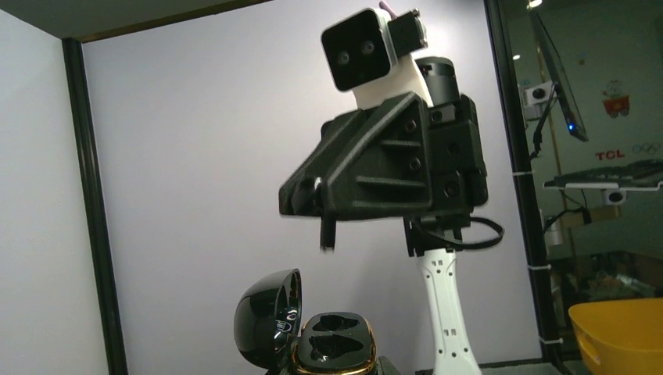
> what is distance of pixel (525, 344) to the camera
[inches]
29.3
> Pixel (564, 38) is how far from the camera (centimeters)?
233.3
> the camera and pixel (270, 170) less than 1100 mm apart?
yes
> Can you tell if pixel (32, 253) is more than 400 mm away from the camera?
yes
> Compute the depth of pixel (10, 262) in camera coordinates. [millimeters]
641
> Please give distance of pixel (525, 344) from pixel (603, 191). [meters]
0.387
